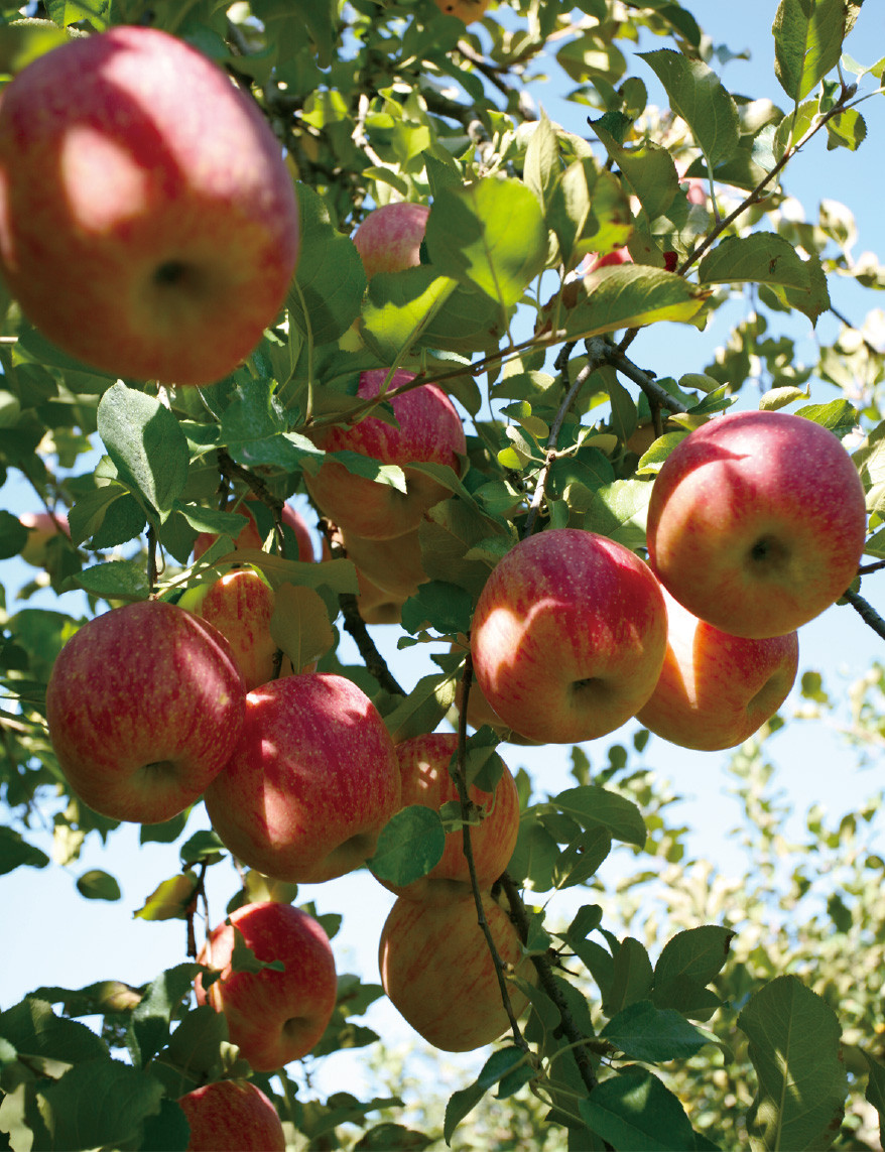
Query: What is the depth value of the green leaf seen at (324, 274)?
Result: The camera is 54.7 centimeters from the green leaf seen at (324, 274).
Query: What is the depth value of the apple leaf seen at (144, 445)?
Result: The camera is 56.2 centimeters from the apple leaf seen at (144, 445).
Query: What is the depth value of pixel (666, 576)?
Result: The camera is 56.3 centimeters from pixel (666, 576).
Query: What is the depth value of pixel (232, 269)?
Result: The camera is 38.4 centimeters from pixel (232, 269).
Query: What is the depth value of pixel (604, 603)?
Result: The camera is 54.4 centimeters from pixel (604, 603).
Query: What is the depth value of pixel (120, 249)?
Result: The camera is 37.2 centimeters from pixel (120, 249).
